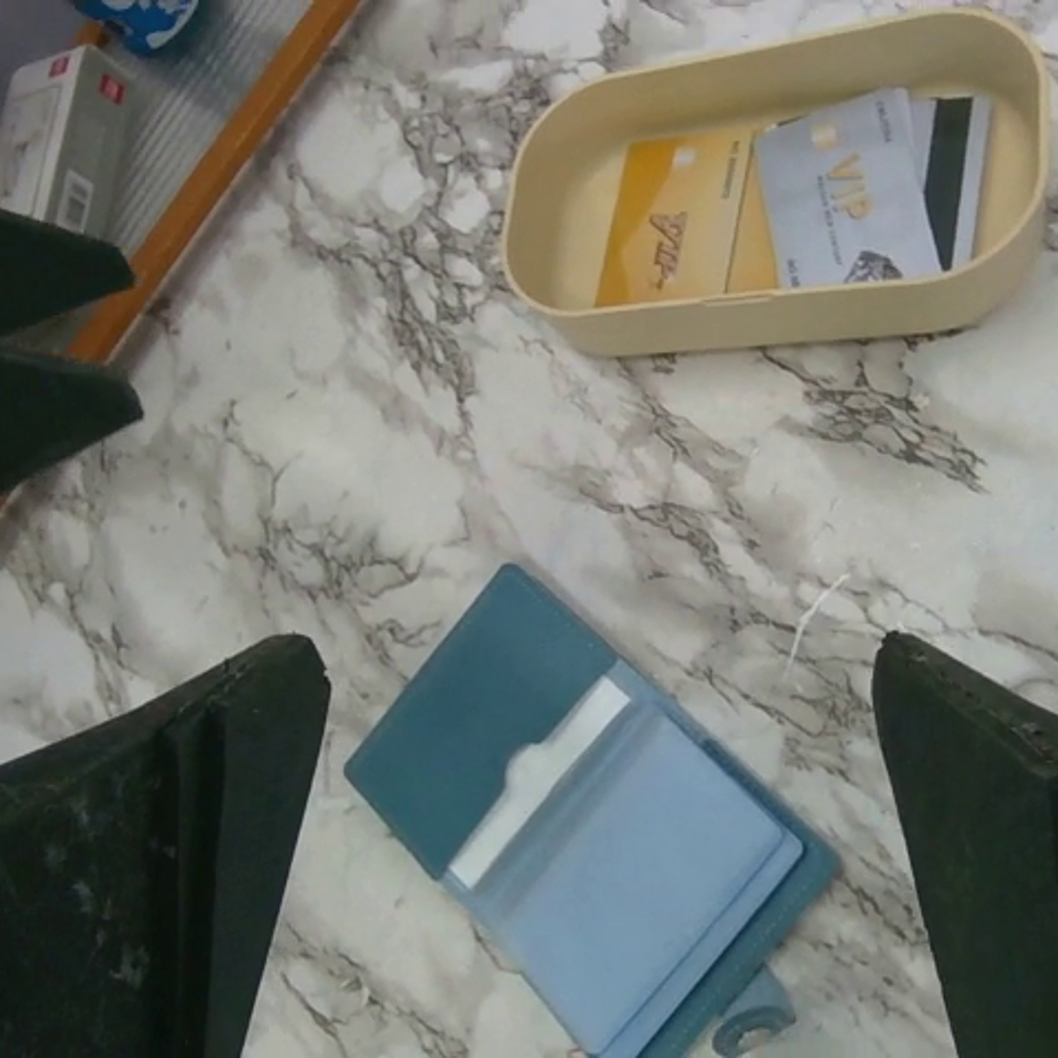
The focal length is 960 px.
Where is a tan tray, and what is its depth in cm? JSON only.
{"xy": [948, 54], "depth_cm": 32.8}
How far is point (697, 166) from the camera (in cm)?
37.4
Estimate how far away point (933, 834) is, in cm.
12.1
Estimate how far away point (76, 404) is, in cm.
20.6
